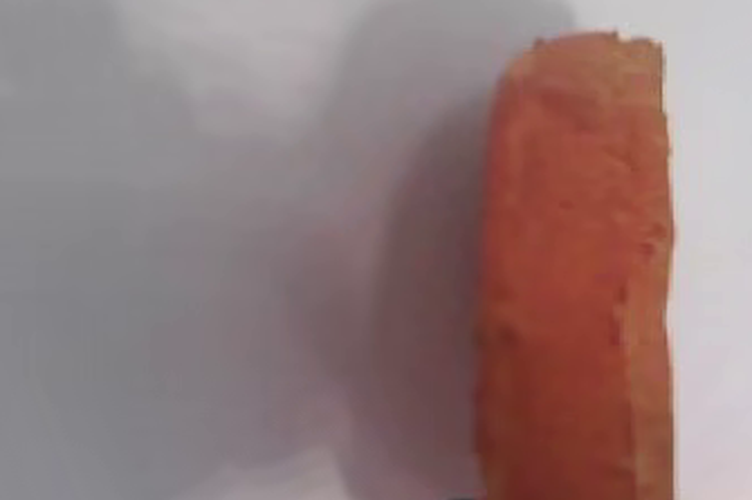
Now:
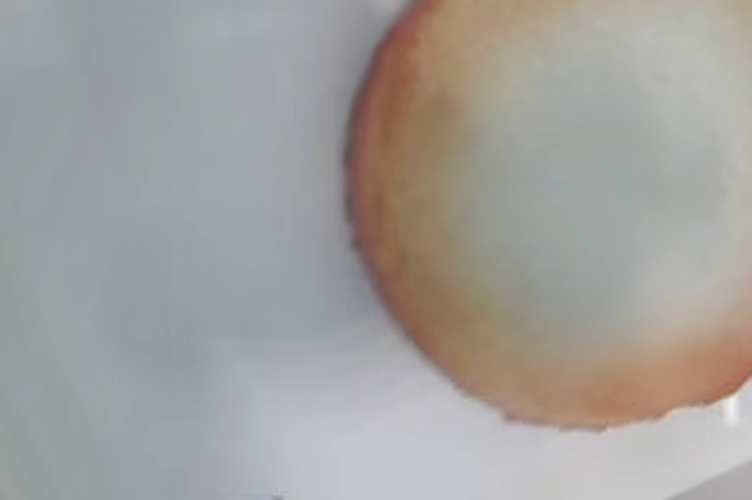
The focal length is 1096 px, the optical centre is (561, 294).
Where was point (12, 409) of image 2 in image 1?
out of view
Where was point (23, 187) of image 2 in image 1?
out of view
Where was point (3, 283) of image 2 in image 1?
out of view
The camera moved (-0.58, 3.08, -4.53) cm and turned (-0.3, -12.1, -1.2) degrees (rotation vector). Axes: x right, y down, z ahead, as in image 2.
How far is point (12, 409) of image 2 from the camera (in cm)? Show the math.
In image 1: out of view, so can't triangulate
Depth ≈ 17.5 cm
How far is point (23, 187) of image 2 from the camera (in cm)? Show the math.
In image 1: out of view, so can't triangulate
Depth ≈ 16.5 cm
